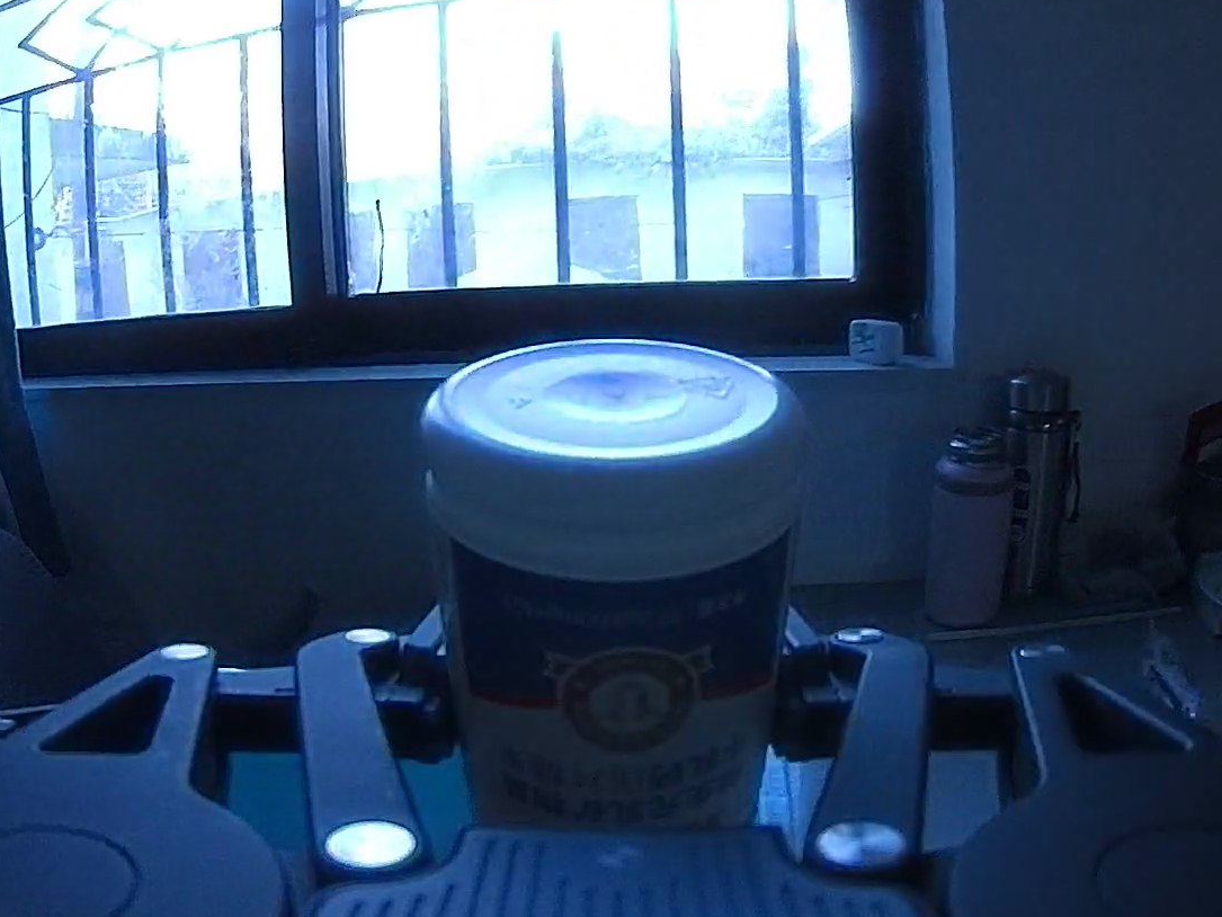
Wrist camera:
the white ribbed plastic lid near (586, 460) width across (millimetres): 41
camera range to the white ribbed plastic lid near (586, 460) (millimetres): 82
